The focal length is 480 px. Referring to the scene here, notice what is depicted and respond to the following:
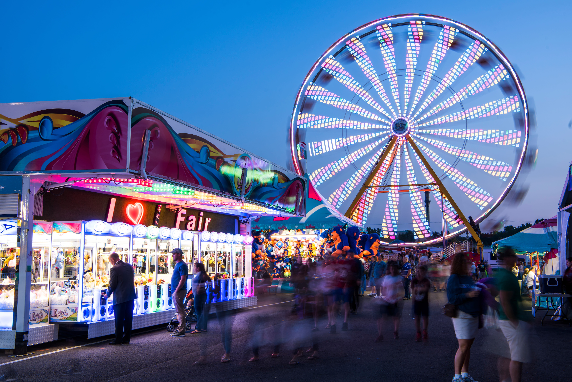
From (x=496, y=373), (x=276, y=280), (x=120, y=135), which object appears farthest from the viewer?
(x=276, y=280)

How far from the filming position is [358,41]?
22219 millimetres

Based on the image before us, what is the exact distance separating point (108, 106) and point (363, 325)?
625 centimetres

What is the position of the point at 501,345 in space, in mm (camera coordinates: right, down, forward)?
(1994, 1428, 4473)

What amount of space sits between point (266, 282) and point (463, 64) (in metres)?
17.9

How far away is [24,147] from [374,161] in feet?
63.3

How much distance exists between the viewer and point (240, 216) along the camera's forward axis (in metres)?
15.0

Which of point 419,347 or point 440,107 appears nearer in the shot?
point 419,347

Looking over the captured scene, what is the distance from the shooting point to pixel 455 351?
6.79m

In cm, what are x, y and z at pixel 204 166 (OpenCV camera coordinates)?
(-150, -45, 895)

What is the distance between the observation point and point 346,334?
27.9 ft

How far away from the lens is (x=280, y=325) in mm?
6723

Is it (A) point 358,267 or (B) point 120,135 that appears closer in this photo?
(B) point 120,135

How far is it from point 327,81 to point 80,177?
17119 mm

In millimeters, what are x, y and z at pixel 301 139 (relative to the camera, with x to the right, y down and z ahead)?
(753, -2472, 23062)

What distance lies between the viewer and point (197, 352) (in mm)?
6922

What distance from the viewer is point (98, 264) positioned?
29.2 ft

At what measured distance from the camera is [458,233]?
26750mm

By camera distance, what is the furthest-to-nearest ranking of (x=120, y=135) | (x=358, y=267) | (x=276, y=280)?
(x=276, y=280) > (x=358, y=267) > (x=120, y=135)

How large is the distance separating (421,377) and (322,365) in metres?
1.28

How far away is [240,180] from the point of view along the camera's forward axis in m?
10.4

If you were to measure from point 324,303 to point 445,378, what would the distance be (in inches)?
160

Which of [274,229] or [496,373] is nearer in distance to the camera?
[496,373]
